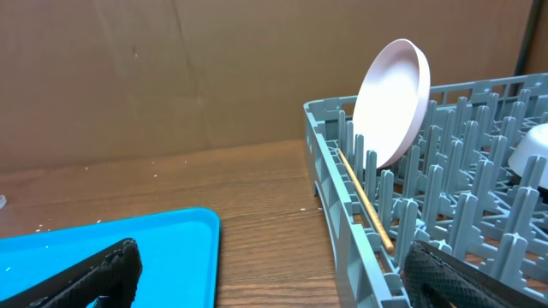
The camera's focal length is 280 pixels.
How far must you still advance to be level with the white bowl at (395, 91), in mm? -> 331
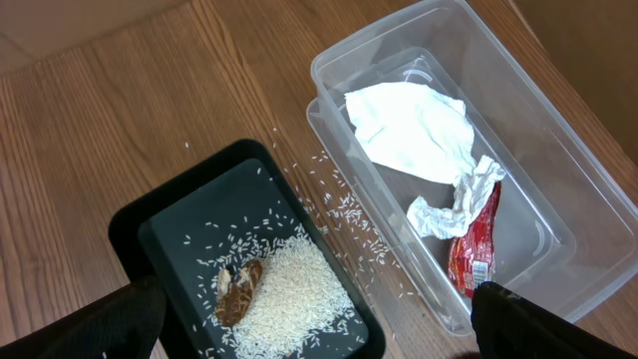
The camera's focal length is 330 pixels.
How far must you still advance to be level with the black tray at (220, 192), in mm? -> 268
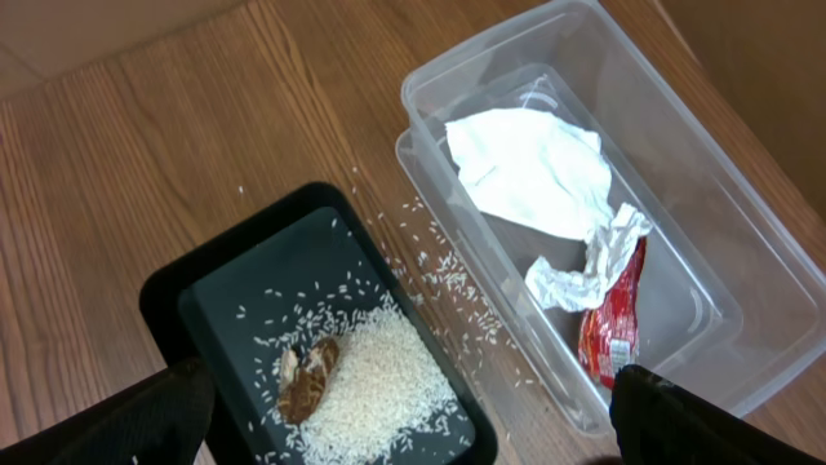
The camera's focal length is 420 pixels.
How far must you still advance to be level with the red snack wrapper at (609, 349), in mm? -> 197
